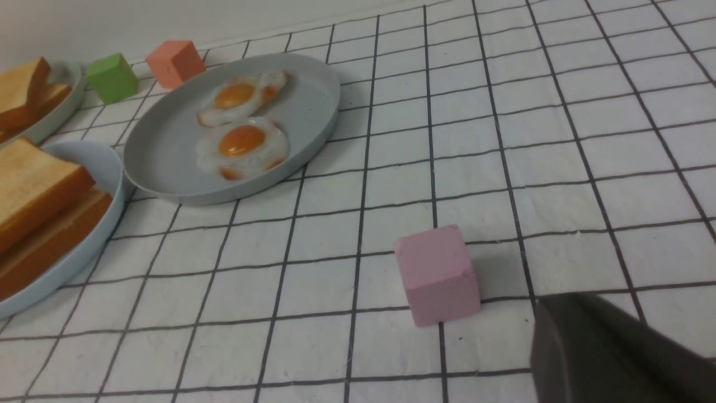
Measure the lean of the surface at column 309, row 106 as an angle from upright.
Roughly 86 degrees
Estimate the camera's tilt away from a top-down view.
Roughly 47 degrees
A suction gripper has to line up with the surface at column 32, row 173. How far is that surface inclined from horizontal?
Roughly 3 degrees
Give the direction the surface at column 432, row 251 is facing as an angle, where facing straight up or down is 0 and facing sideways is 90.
Roughly 2 degrees
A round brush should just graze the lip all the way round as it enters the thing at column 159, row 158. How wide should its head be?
Roughly 18 centimetres
